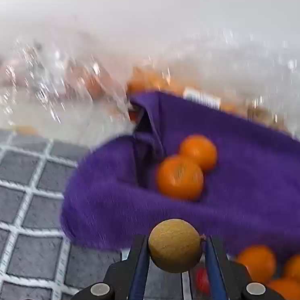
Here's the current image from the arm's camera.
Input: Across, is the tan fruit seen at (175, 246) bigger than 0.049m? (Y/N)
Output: N.
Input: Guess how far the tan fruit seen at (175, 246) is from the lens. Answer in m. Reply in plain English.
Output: I'd estimate 0.108m.
